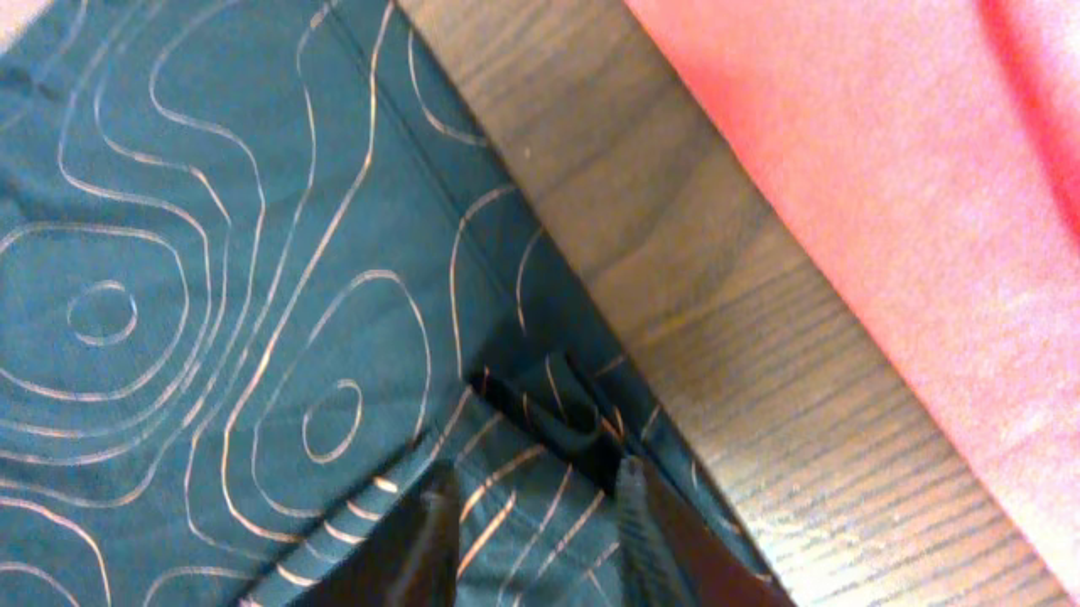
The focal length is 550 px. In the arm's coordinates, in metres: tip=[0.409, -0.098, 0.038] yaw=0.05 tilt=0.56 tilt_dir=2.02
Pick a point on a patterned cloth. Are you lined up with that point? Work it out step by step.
Patterned cloth: pixel (287, 277)
Going straight down, the gripper lands at: (579, 451)
Gap right in the image ≈ -0.089 m
Gap up in the image ≈ 0.046 m
Image right, in the arm's axes = (cos(yaw), sin(yaw)) = (cos(0.05), sin(0.05)) = (0.999, 0.050)
Image up, in the arm's axes = (-sin(yaw), cos(yaw)) = (-0.050, 0.999)
Move = gap right × image right + gap up × image up = -0.089 × (0.999, 0.050) + 0.046 × (-0.050, 0.999) = (-0.091, 0.042) m
New position = tip + move = (0.409, -0.098) + (-0.091, 0.042) = (0.318, -0.056) m
Distance to move = √((-0.091)² + 0.042²) = 0.100 m
Lined up (within 0.02 m)? 0.100 ≥ 0.02, so no
